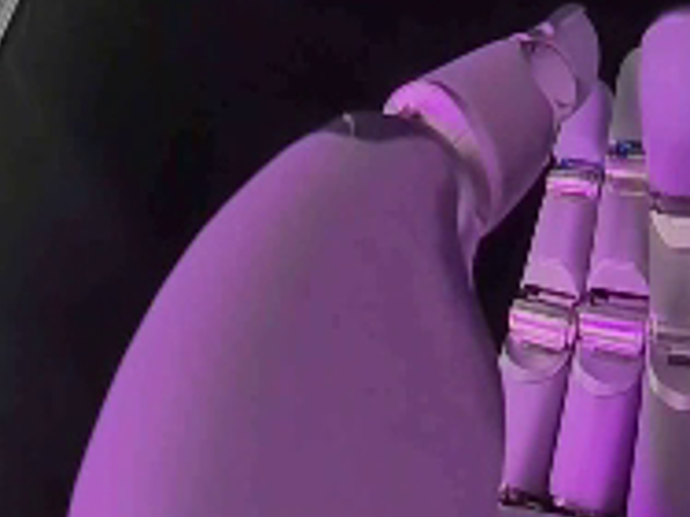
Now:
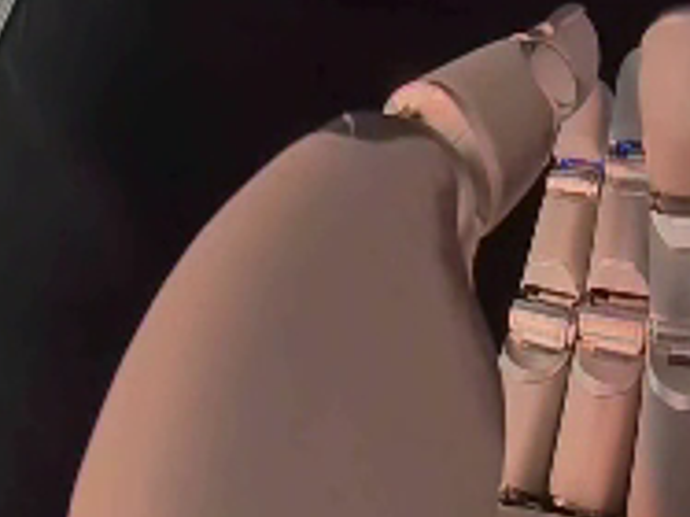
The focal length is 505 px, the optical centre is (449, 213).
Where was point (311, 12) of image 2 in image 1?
[313, 14]
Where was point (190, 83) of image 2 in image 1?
[191, 84]
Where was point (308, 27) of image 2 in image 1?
[310, 29]
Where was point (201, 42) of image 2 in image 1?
[202, 43]
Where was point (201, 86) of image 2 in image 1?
[202, 87]
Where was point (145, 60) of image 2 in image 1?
[147, 61]
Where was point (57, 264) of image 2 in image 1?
[58, 264]
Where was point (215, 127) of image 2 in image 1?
[217, 128]
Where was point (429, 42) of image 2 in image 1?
[429, 43]
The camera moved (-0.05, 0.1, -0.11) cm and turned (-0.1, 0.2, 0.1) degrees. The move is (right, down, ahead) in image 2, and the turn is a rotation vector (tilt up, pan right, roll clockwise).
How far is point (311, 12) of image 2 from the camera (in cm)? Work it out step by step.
In image 1: (313, 14)
Lens distortion: too large to triangulate
Depth ≈ 80.8 cm
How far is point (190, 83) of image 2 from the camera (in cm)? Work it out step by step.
In image 1: (191, 84)
Lens distortion: too large to triangulate
Depth ≈ 84.3 cm
